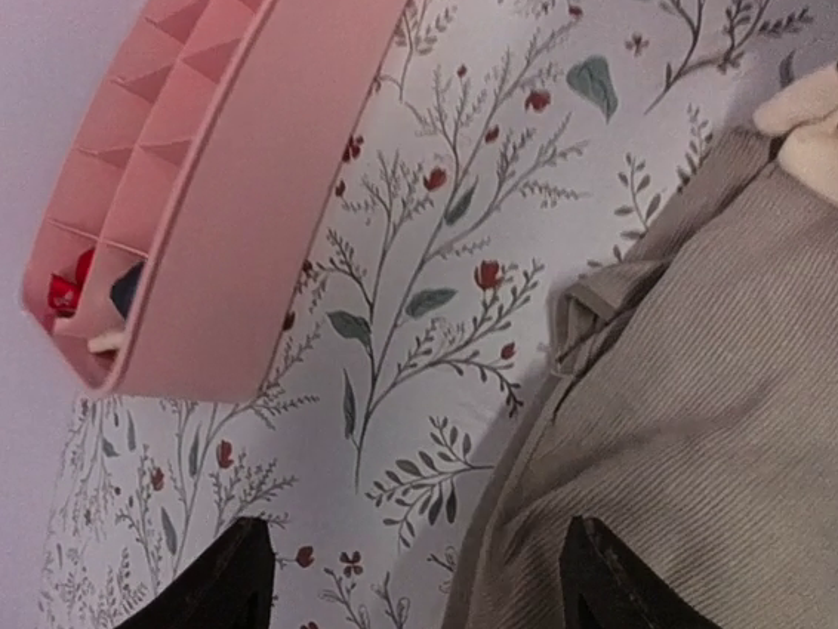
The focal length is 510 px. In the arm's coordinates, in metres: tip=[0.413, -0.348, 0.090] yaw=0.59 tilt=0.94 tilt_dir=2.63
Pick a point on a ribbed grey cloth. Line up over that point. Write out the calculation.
Ribbed grey cloth: pixel (721, 426)
Where the gripper would land: (516, 521)
Offset right in the image ≈ 0.062 m
Offset up in the image ≈ 0.022 m
Image right, in the arm's axes = (cos(yaw), sin(yaw)) = (cos(0.59), sin(0.59)) = (0.831, 0.556)
Image up, in the arm's axes = (-sin(yaw), cos(yaw)) = (-0.556, 0.831)
Move = offset right · image right + offset up · image up = 0.062 · (0.831, 0.556) + 0.022 · (-0.556, 0.831) = (0.039, 0.053) m
Target = tip + move = (0.413, -0.348) + (0.039, 0.053) = (0.452, -0.295) m
Length of the move = √(0.039² + 0.053²) = 0.066 m
Lined up before the move (within 0.02 m)? 0.066 ≥ 0.02, so no
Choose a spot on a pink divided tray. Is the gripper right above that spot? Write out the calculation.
Pink divided tray: pixel (202, 165)
Where the gripper would land: (516, 521)
Offset right in the image ≈ -0.092 m
Offset up in the image ≈ 0.123 m
Image right, in the arm's axes = (cos(yaw), sin(yaw)) = (cos(0.59), sin(0.59)) = (0.831, 0.556)
Image up, in the arm's axes = (-sin(yaw), cos(yaw)) = (-0.556, 0.831)
Move = offset right · image right + offset up · image up = -0.092 · (0.831, 0.556) + 0.123 · (-0.556, 0.831) = (-0.145, 0.051) m
Target = tip + move = (0.413, -0.348) + (-0.145, 0.051) = (0.268, -0.297) m
Length of the move = √((-0.145)² + 0.051²) = 0.154 m
Lined up (within 0.02 m)? 0.154 ≥ 0.02, so no
